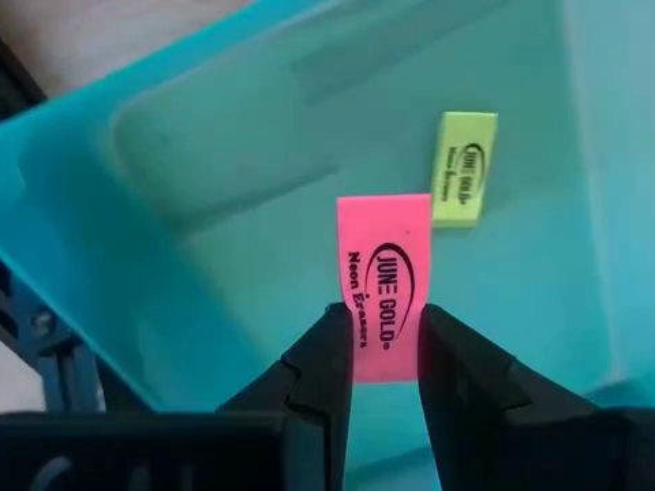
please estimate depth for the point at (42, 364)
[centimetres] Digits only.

13.5

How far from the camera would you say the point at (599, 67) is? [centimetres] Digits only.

16.1

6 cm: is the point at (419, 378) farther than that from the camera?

Yes.

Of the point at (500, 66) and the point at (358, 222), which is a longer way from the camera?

point at (500, 66)

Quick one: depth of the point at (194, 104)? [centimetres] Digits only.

16.5

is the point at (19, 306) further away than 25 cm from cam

No.

